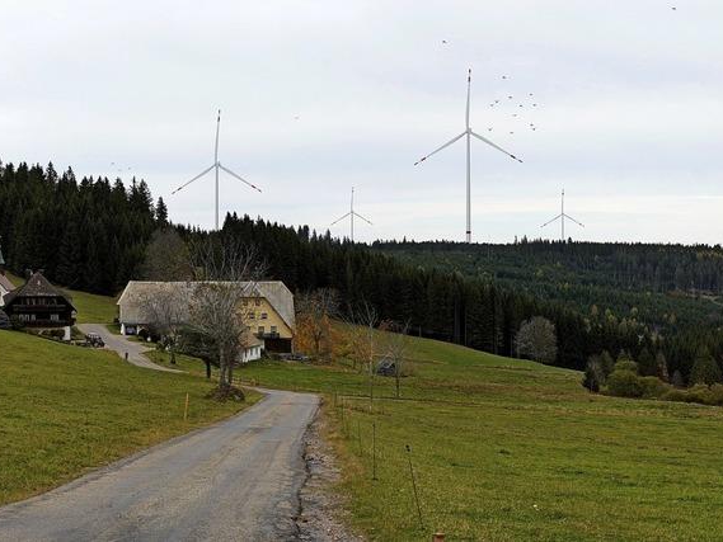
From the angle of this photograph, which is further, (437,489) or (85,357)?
(85,357)

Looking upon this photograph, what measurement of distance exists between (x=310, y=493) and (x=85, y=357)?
6160 centimetres

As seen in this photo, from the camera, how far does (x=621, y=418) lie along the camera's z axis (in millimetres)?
67938

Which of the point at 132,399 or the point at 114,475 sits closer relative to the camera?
the point at 114,475

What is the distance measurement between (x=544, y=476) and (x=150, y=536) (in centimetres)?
1736

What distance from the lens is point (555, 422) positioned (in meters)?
61.6

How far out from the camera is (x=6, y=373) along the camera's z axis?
5652 cm

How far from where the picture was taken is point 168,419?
146ft

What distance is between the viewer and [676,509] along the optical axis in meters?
22.9

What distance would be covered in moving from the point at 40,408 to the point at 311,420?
52.7 feet

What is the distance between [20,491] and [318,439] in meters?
17.7

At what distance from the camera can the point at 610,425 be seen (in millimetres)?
60422

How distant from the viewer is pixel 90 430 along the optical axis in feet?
116

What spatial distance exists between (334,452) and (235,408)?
82.6ft

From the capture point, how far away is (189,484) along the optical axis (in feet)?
79.5

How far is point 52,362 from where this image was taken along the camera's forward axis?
228 ft

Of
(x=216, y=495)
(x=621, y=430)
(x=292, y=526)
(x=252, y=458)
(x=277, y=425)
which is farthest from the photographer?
(x=621, y=430)

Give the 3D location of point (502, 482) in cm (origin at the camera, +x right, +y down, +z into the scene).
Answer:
(488, 734, 2692)

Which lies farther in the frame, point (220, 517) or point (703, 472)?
point (703, 472)

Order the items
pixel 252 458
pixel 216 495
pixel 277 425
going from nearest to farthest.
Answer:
pixel 216 495 → pixel 252 458 → pixel 277 425

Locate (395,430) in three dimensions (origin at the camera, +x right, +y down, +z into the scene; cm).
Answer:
(202, 943, 4591)

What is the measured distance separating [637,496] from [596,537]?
8.71 metres

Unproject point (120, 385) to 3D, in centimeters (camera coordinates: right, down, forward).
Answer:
(-1878, 890, 6095)
